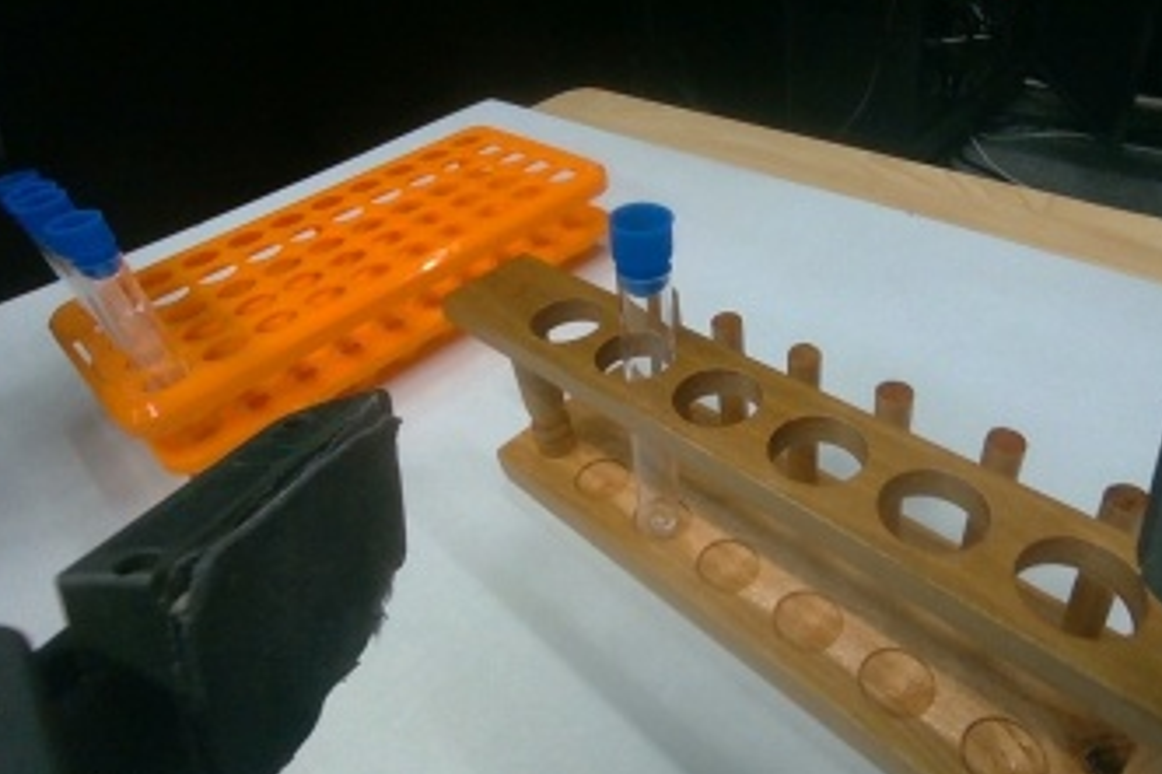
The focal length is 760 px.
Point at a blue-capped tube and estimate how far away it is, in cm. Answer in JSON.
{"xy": [645, 218], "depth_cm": 18.6}
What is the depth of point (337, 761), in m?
0.218
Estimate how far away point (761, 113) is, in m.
1.754
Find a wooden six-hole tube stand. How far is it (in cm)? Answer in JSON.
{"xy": [974, 677], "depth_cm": 20.1}
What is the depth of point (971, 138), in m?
1.922
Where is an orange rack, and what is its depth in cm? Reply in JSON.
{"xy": [299, 299], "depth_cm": 32.8}
